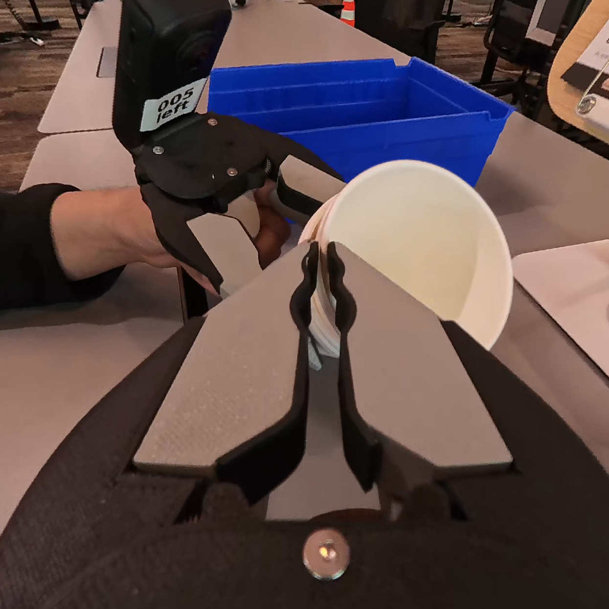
How much distance separates the camera from the spot at (496, 114) in cm? Format: JSON Answer: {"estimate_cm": 40.2}
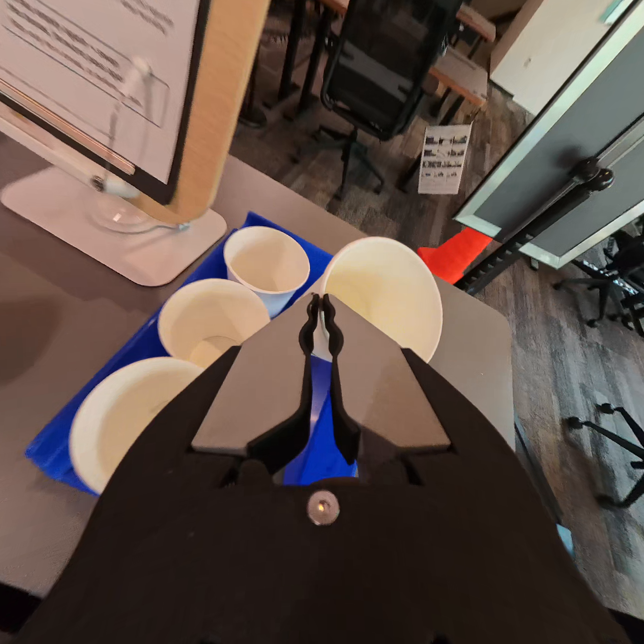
How much distance separates the camera from the spot at (132, 505) in cm? Format: JSON Answer: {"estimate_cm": 5.3}
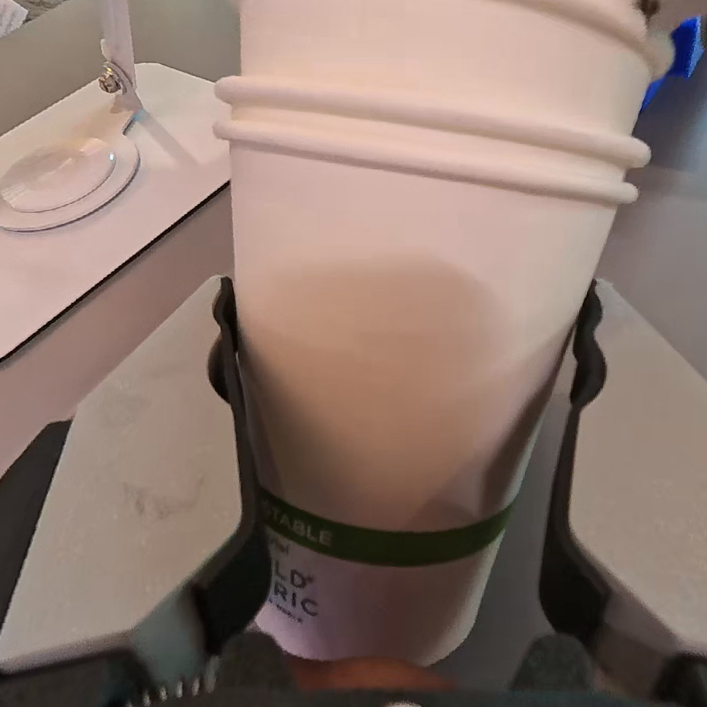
How much distance separates the camera from the white document stand at pixel (11, 237) in cm? Format: JSON Answer: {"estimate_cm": 32.1}
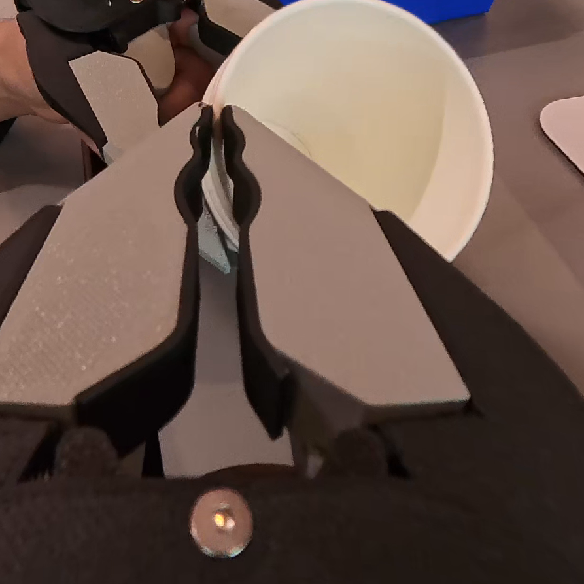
How much distance separates the camera from the spot at (556, 62) in cm? Format: JSON Answer: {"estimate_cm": 39.5}
